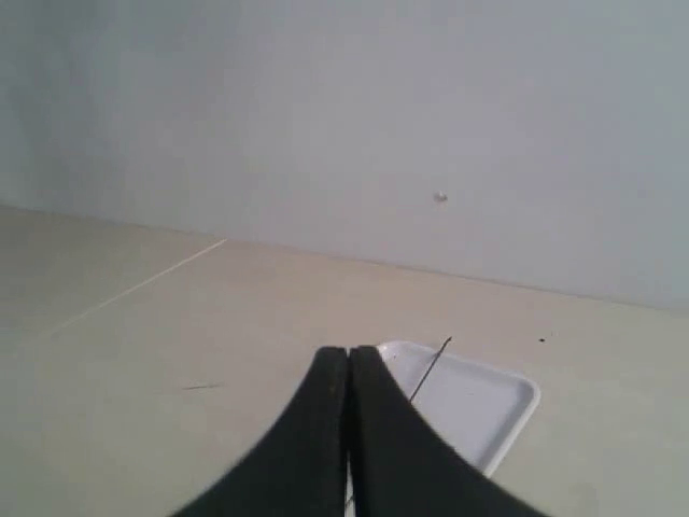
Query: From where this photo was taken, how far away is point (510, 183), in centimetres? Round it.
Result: Around 65 cm.
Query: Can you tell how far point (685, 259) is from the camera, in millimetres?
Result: Estimated at 568 mm.
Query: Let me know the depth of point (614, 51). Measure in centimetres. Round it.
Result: Its depth is about 52 cm.
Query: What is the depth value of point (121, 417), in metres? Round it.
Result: The camera is 0.60 m from point (121, 417).
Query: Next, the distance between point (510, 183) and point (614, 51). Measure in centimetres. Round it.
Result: Best guess: 18 cm.
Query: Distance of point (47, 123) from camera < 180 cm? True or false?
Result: true
